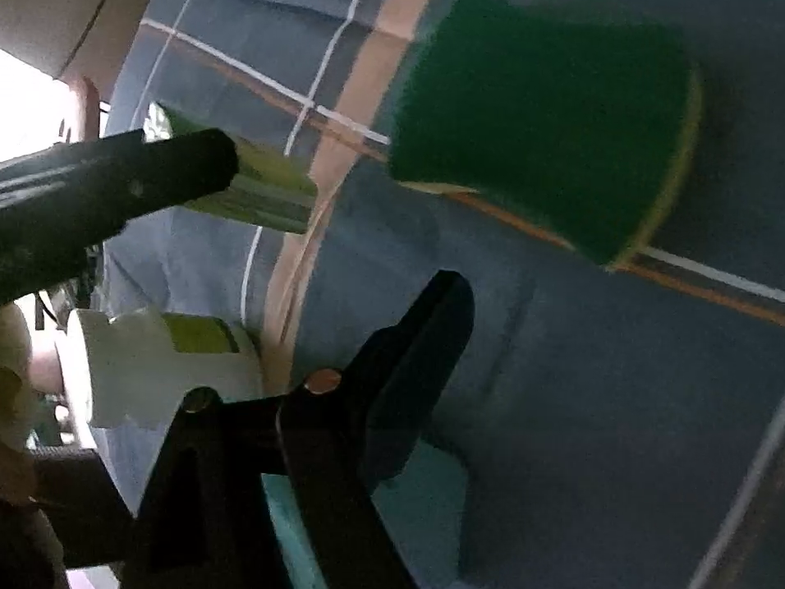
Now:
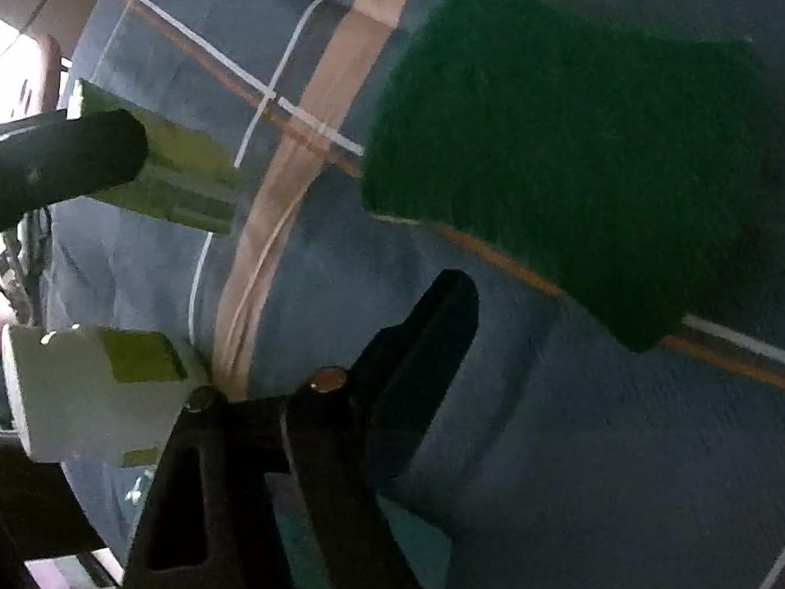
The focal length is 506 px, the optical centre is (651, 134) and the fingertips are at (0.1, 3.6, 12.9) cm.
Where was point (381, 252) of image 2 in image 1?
[407, 225]
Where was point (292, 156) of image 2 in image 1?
[331, 153]
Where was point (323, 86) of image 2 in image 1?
[354, 93]
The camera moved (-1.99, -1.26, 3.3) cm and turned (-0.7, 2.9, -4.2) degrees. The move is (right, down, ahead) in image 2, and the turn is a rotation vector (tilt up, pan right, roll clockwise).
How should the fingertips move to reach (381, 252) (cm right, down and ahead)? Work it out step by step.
Same point in image 1: (407, 225)
Lens distortion: too large to triangulate
Depth ~ 14.0 cm
Right of the camera ~ -8.5 cm
Down from the camera ~ 3.7 cm
Offset = (right, down, depth) - fingertips = (-8.5, 3.7, 14.0) - (0.1, 3.6, 12.9) = (-8.6, 0.1, 1.1) cm
Between the fingers? no
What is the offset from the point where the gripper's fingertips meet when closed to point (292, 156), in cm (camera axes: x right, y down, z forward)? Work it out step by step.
Same point in image 1: (331, 153)
Lens distortion: too large to triangulate
Depth ~ 15.0 cm
Right of the camera ~ -13.0 cm
Down from the camera ~ 0.8 cm
Offset = (right, down, depth) - fingertips = (-13.0, 0.8, 15.0) - (0.1, 3.6, 12.9) = (-13.1, -2.8, 2.1) cm
Between the fingers? no
